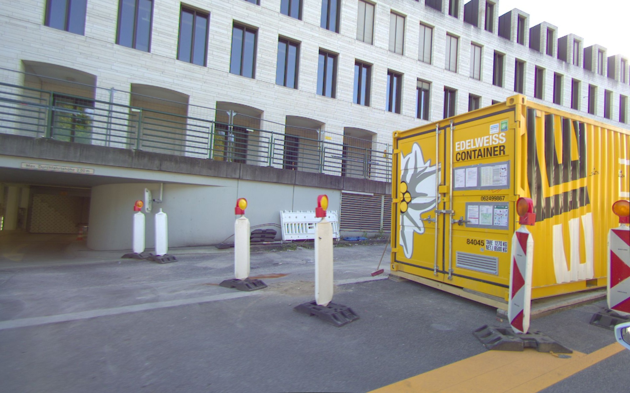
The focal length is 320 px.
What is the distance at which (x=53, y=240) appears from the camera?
1269 centimetres

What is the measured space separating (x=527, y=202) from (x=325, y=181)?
8.10 meters

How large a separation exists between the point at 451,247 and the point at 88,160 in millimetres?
9055

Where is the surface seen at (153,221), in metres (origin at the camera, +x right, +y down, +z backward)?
(-4.16, 0.56, -8.20)

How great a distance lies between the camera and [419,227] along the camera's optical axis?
571 cm

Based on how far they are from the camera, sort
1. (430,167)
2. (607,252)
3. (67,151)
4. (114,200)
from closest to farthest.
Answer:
(607,252), (430,167), (67,151), (114,200)

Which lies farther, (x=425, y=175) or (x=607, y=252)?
(x=425, y=175)

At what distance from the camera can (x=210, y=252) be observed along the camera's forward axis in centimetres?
915

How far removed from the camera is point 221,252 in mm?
9360

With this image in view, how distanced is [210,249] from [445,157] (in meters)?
7.10

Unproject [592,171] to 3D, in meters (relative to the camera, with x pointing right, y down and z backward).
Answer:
(4.40, -0.42, -5.16)

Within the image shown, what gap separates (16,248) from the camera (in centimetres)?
1037

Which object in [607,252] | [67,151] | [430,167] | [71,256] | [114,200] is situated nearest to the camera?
[607,252]

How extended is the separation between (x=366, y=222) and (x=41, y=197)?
2184 cm

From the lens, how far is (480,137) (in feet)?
15.3

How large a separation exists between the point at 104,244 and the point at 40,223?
16.9m

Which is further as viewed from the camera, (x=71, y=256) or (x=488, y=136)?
(x=71, y=256)

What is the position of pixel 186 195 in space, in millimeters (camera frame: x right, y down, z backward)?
(-4054, -115, -9979)

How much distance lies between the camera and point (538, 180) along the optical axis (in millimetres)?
4405

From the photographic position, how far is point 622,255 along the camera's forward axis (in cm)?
408

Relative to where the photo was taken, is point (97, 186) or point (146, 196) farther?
point (97, 186)

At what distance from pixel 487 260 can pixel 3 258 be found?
37.5 feet

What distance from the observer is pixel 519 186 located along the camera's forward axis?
13.9 ft
